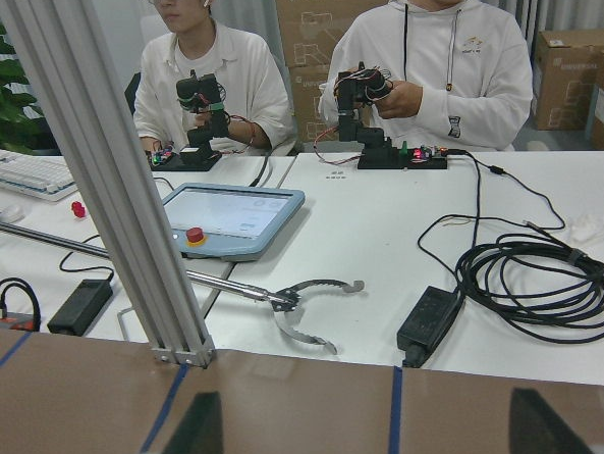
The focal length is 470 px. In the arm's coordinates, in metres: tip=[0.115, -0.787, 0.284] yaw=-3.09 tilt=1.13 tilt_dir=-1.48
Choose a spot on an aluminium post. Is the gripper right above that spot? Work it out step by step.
Aluminium post: at (113, 190)
Spot straight below the gripper: below the picture
Error right in the picture ≈ -0.202 m
Error up in the picture ≈ 0.267 m
Picture right, in the arm's axes = (cos(yaw), sin(yaw)) = (cos(-3.09), sin(-3.09)) = (-0.999, -0.052)
Picture up, in the arm's axes = (-sin(yaw), cos(yaw)) = (0.052, -0.999)
Move = error right × picture right + error up × picture up = -0.202 × (-0.999, -0.052) + 0.267 × (0.052, -0.999) = (0.216, -0.256) m
Goal = tip + move = (0.115, -0.787) + (0.216, -0.256) = (0.331, -1.043) m
Distance to move = √(0.216² + (-0.256)²) = 0.335 m
Lined up (within 0.02 m)? 0.335 ≥ 0.02, so no
